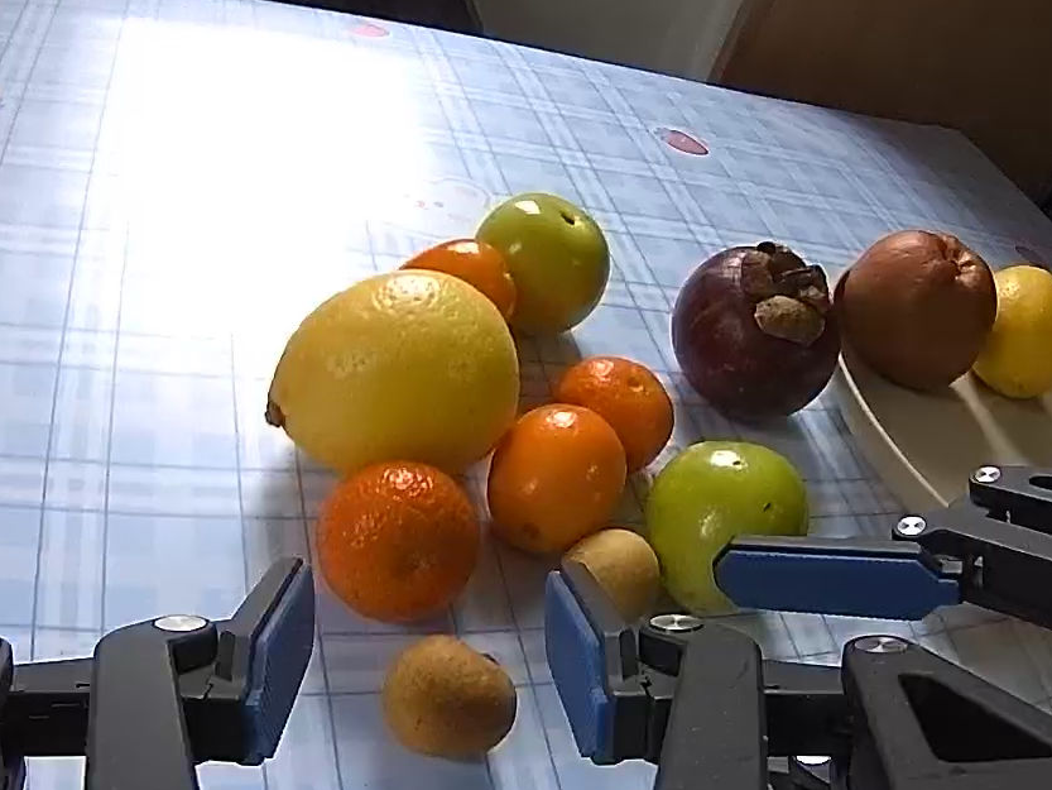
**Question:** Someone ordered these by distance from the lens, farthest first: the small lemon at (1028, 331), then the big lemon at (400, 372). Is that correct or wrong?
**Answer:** correct

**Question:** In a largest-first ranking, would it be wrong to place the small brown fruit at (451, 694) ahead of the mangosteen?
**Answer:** yes

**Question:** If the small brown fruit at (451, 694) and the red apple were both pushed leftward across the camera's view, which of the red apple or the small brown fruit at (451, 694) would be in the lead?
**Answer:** the small brown fruit

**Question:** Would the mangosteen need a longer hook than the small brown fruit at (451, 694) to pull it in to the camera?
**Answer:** yes

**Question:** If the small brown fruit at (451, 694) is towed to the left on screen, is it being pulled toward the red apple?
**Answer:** no

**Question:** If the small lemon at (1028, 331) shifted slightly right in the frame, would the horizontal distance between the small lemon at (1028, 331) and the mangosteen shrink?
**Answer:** no

